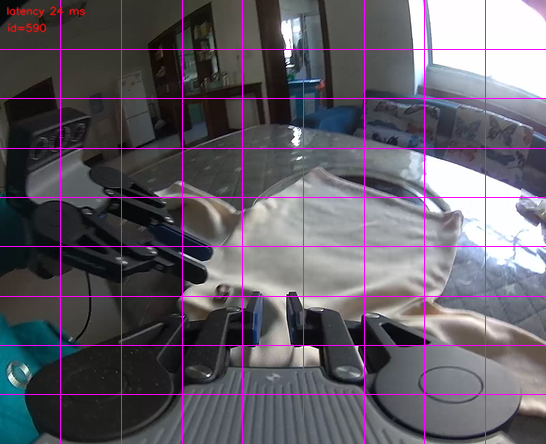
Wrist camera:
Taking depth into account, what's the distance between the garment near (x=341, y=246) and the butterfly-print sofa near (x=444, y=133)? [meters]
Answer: ~1.76 m
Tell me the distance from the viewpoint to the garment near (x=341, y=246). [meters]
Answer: ~0.31 m
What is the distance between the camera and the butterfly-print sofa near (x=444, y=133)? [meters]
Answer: ~1.41 m
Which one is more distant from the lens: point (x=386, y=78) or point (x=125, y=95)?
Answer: point (x=125, y=95)
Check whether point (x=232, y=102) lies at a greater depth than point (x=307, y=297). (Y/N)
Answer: Y
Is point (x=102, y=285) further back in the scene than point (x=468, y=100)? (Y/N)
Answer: N
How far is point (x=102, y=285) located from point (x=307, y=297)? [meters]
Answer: ~0.27 m
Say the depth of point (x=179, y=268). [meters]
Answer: ~0.19 m
